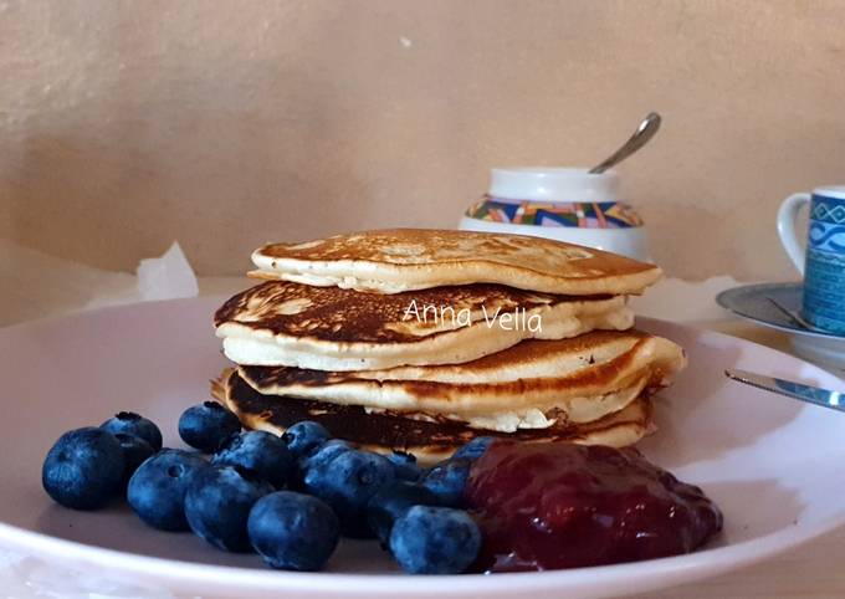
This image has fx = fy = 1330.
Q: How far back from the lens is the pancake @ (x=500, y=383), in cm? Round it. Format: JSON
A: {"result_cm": 30}
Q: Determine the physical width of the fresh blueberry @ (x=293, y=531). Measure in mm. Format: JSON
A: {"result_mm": 17}
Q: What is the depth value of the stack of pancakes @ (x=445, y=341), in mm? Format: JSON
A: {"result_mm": 301}
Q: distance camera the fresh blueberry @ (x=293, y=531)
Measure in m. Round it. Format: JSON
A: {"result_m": 0.25}
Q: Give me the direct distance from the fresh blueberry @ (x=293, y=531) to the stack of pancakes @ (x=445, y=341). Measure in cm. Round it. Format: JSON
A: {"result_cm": 7}
